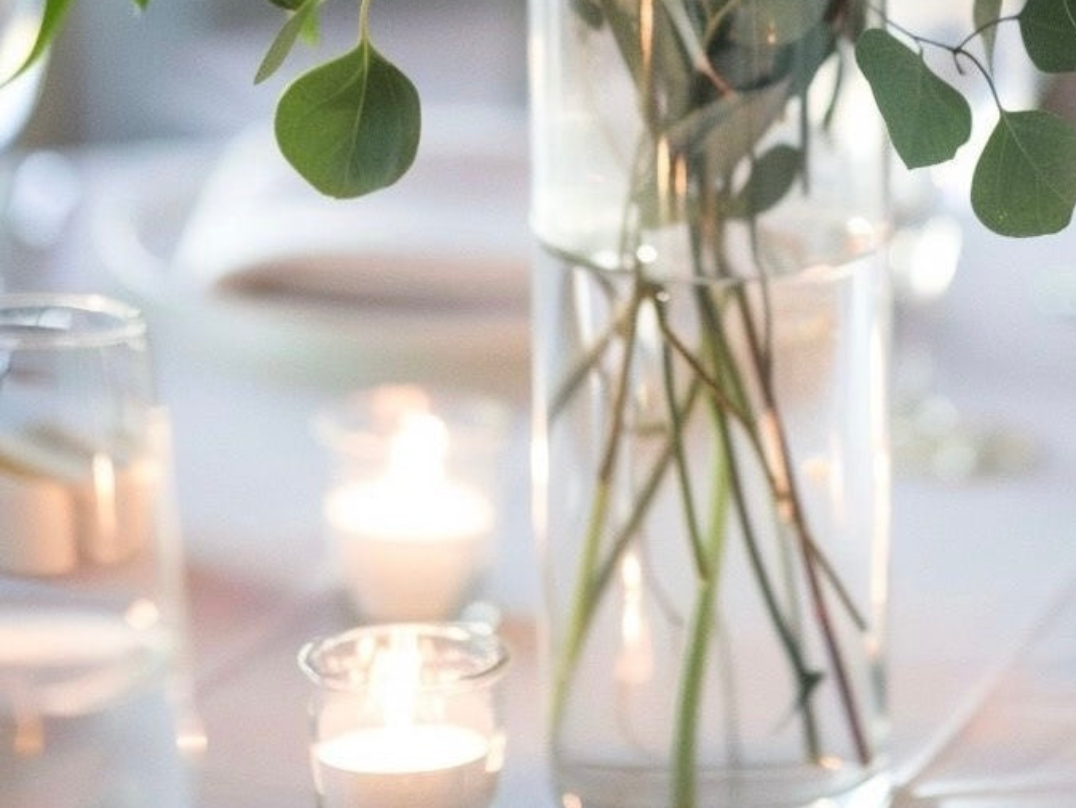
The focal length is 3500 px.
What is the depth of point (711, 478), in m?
0.96
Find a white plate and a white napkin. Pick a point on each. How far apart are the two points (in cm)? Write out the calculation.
White plate: at (336, 257), depth ≈ 128.1 cm
White napkin: at (369, 232), depth ≈ 130.0 cm
Gap in the image plane ≈ 1.3 cm
Depth gap = 130.0 - 128.1 = 1.9 cm
Straight-line distance = √(gap in the image plane² + depth gap²) = √(1.3² + 1.9²) = 2.3 cm
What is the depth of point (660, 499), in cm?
96.8
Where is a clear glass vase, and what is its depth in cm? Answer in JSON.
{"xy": [709, 407], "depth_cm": 96.3}
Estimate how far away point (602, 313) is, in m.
0.97
